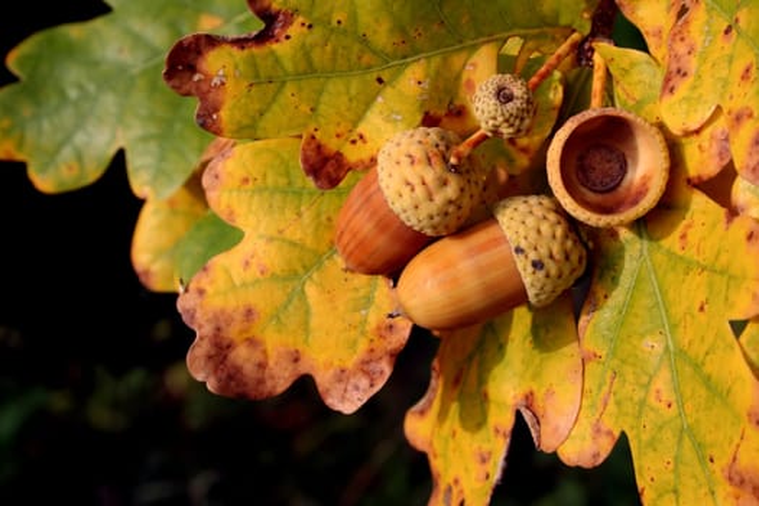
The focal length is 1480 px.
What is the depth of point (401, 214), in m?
0.215
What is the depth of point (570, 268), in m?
0.215
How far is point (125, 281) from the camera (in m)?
0.297
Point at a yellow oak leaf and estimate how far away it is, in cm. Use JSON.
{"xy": [285, 289], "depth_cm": 23.0}
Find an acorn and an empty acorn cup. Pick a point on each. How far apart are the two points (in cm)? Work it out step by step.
Acorn: pixel (493, 266), depth ~ 21.4 cm
Empty acorn cup: pixel (607, 166), depth ~ 21.4 cm
Difference in the image plane ~ 2.2 cm
Depth difference = 21.4 - 21.4 = 0.0 cm
Distance = sqrt(difference in the image plane**2 + depth difference**2) = sqrt(2.2**2 + 0.0**2) = 2.2 cm
